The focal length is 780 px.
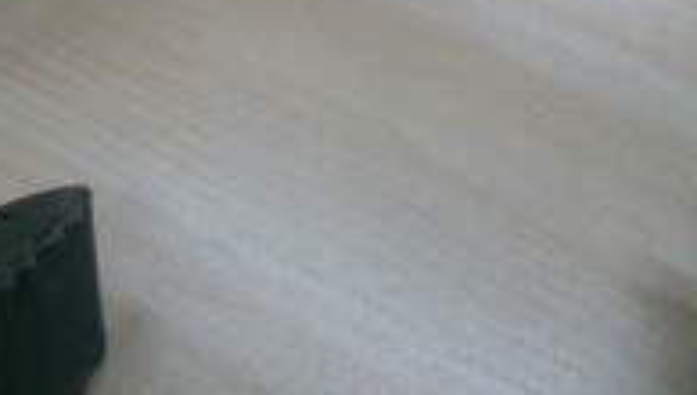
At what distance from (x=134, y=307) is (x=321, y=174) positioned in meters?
0.03

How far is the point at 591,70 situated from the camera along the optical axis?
0.405ft

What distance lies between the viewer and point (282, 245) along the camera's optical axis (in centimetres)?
10.9

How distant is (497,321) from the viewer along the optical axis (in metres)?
0.10

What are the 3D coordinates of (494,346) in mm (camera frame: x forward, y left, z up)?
(104, -19, -20)

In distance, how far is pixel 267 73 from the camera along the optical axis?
0.399 feet

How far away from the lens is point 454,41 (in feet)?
0.41

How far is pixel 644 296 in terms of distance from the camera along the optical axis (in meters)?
0.11

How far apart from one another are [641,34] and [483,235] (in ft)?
0.15

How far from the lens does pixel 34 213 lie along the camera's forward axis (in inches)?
3.24

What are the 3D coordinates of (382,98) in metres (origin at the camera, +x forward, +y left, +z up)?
(0.120, -0.005, 0.015)

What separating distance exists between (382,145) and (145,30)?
43mm

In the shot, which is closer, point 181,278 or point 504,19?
point 181,278

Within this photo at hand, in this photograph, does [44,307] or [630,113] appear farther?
[630,113]

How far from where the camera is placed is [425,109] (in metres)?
0.12

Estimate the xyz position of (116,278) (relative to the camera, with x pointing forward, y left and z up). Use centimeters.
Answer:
(10.6, 3.2, -1.1)

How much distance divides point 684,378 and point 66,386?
0.08 metres

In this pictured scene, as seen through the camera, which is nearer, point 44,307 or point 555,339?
point 44,307

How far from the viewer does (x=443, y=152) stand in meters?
0.12

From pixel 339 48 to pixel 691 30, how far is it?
2.27 inches

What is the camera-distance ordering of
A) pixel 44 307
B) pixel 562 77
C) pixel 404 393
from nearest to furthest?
pixel 44 307 < pixel 404 393 < pixel 562 77

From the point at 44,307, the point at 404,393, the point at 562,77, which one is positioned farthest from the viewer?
the point at 562,77
